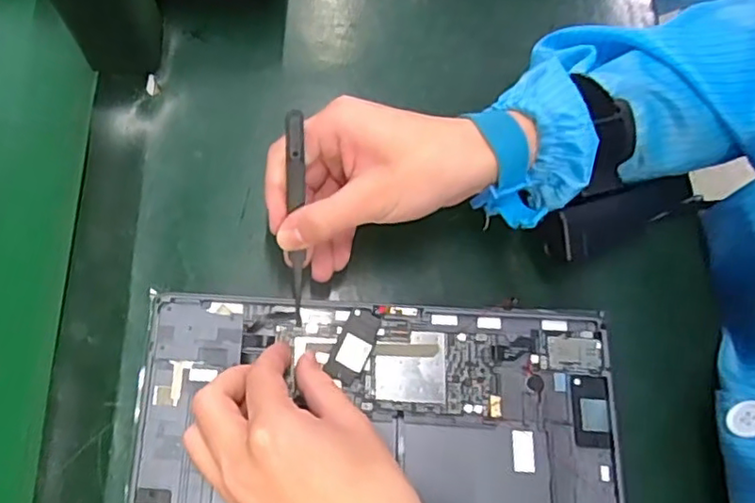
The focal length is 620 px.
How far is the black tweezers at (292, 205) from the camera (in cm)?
34.0
